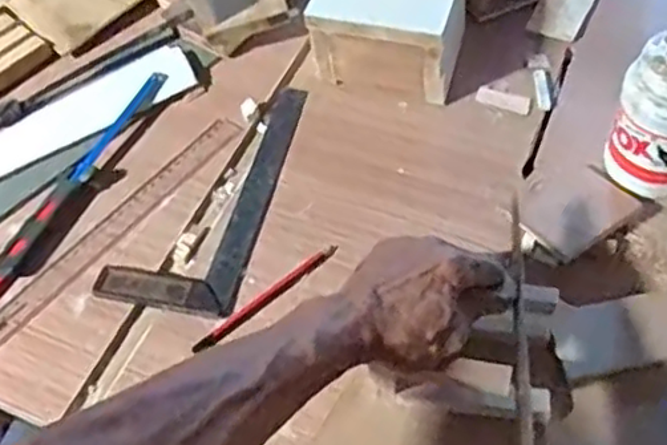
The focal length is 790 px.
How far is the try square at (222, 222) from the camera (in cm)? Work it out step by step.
Edges: (101, 297), (307, 92)
True size ≈ 25.9 cm
Apparent size = sqrt((307 - 101)^2 + (297 - 92)^2) = 291 px
Depth = focal length * true size / apparent size = 790 * 25.9 / 291 = 70.3 cm
